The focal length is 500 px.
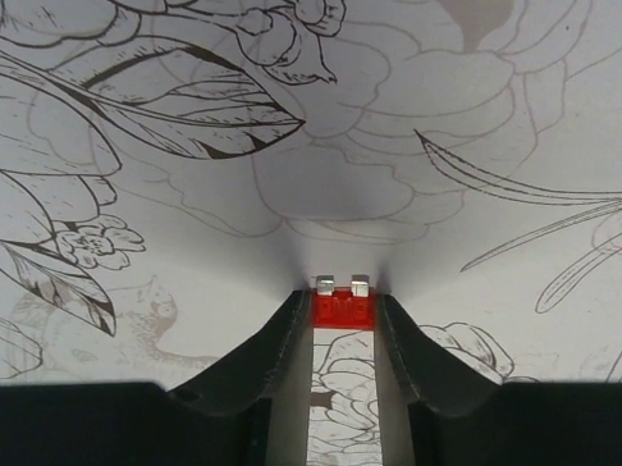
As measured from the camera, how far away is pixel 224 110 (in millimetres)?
107

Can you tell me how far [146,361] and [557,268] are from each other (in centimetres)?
14.1

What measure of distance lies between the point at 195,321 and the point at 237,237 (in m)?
0.04

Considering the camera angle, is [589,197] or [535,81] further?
[589,197]

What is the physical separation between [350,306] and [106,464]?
0.12 metres

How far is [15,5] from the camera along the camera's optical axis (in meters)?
0.09

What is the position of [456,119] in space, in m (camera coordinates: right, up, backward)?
(0.031, 0.024, -0.104)

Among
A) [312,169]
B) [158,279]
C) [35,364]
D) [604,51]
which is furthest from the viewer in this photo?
[35,364]

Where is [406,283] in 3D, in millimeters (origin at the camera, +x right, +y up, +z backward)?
(28, -15, -144)

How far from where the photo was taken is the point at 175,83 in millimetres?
103

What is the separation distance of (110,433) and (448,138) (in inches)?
3.59

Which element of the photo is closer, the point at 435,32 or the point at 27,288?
the point at 435,32

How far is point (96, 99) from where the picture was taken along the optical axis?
4.21 inches

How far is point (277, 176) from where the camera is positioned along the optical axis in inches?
4.67

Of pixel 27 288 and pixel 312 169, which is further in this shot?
pixel 27 288

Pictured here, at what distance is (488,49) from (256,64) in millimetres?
45

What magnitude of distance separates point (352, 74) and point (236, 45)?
0.075 feet

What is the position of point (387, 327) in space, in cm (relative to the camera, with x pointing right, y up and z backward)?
(1.7, -2.1, -11.1)

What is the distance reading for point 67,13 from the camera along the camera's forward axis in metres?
0.10

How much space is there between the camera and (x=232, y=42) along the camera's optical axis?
0.10 m

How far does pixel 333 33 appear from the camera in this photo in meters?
0.09

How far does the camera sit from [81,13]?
0.09 metres

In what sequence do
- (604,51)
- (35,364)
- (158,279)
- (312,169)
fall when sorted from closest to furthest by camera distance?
(604,51), (312,169), (158,279), (35,364)
